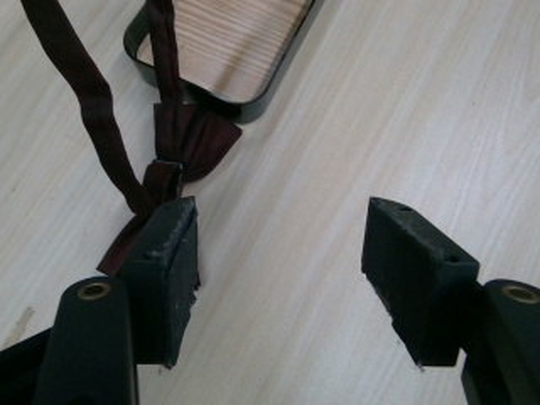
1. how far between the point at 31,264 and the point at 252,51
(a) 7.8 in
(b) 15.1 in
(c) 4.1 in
(a) 7.8 in
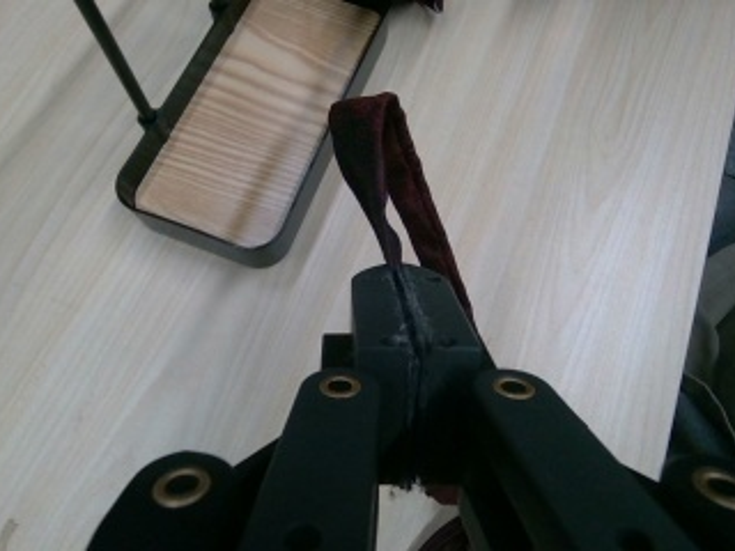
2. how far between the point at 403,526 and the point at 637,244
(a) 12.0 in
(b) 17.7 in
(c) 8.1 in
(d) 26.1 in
(c) 8.1 in
